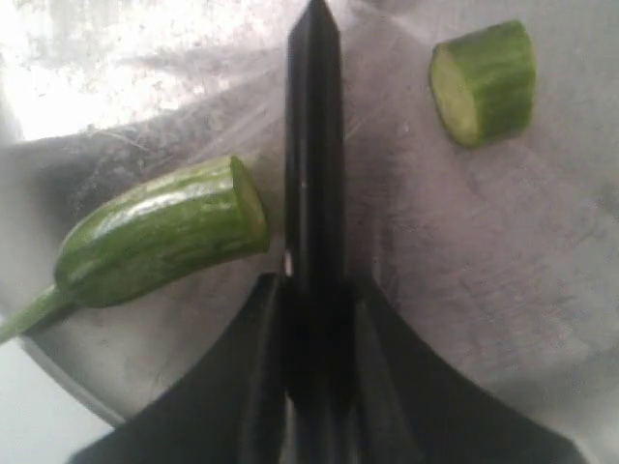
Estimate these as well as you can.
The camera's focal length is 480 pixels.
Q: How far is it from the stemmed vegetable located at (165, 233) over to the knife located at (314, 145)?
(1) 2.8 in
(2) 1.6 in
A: (2) 1.6 in
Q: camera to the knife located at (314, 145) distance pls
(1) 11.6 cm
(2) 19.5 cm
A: (1) 11.6 cm
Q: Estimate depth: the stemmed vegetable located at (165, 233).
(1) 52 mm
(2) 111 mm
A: (2) 111 mm
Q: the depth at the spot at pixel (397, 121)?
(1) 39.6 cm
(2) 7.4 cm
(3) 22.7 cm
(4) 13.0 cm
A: (4) 13.0 cm
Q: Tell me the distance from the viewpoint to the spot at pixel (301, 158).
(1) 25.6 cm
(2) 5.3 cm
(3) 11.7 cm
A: (3) 11.7 cm
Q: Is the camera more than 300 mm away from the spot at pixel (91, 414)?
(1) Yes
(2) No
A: (2) No
